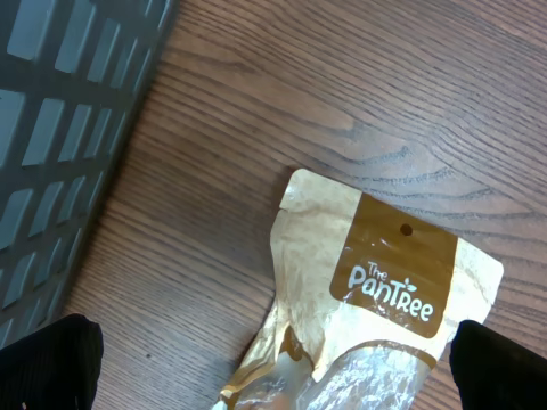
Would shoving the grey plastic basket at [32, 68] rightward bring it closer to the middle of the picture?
yes
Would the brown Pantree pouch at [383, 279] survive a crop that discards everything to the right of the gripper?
no
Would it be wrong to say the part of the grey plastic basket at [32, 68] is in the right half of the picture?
yes
